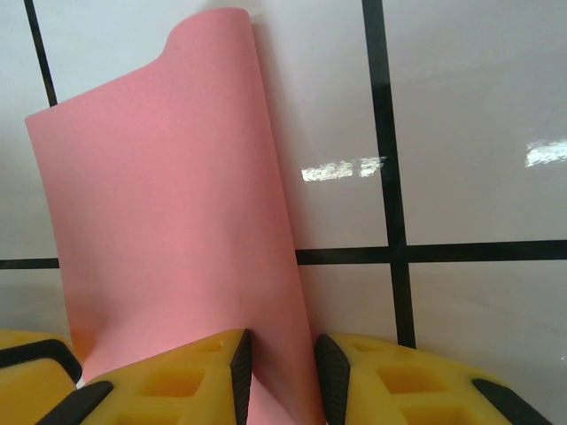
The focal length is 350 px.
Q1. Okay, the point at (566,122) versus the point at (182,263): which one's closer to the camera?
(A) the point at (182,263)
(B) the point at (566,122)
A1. B

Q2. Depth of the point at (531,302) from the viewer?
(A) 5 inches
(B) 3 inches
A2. B

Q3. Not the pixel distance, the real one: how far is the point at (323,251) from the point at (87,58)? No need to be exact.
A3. 3 inches

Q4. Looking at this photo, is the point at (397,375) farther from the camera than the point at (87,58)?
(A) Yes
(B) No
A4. B

